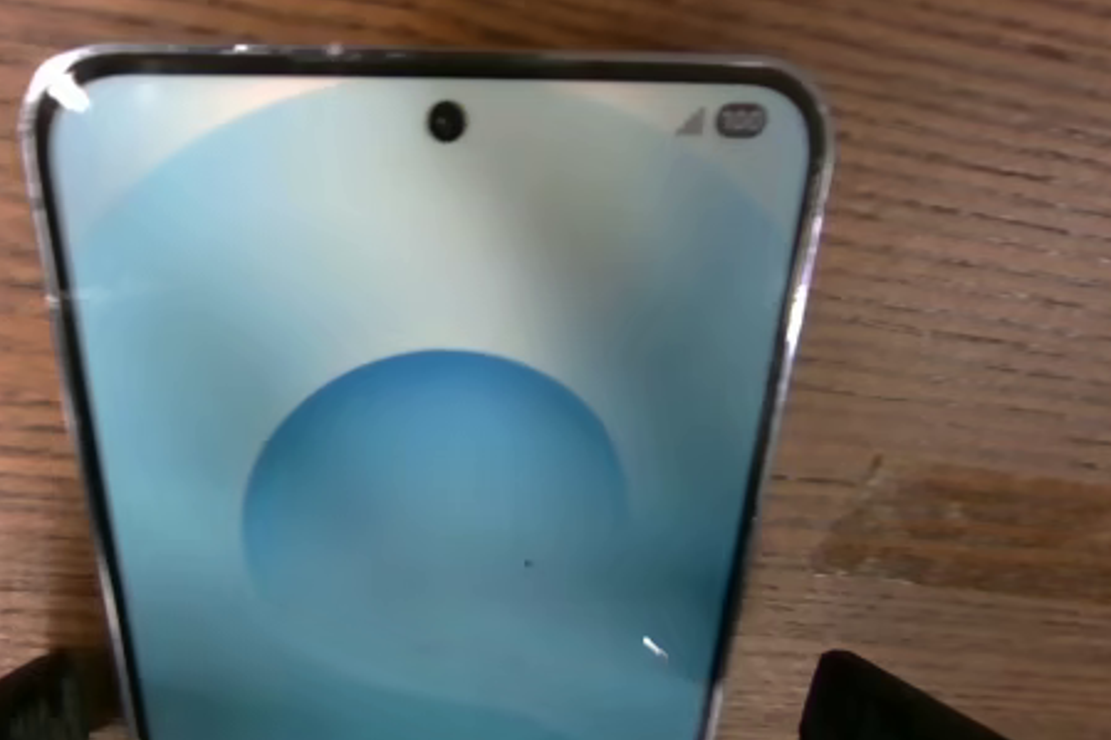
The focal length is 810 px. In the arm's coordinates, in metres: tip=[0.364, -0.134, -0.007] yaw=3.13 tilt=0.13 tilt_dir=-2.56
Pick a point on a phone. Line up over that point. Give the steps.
Phone: at (426, 266)
Where the gripper would land: (436, 676)
Offset right in the picture ≈ -0.001 m
Offset up in the picture ≈ 0.051 m
Picture right, in the arm's axes = (cos(yaw), sin(yaw)) = (cos(3.13), sin(3.13)) = (-1.000, 0.012)
Picture up, in the arm's axes = (-sin(yaw), cos(yaw)) = (-0.012, -1.000)
Move = offset right × picture right + offset up × picture up = -0.001 × (-1.000, 0.012) + 0.051 × (-0.012, -1.000) = (0.000, -0.051) m
Target = tip + move = (0.364, -0.134) + (0.000, -0.051) = (0.364, -0.185) m
Distance to move = √(0.000² + (-0.051)²) = 0.051 m
Lined up already (within 0.02 m)? 0.051 ≥ 0.02, so no
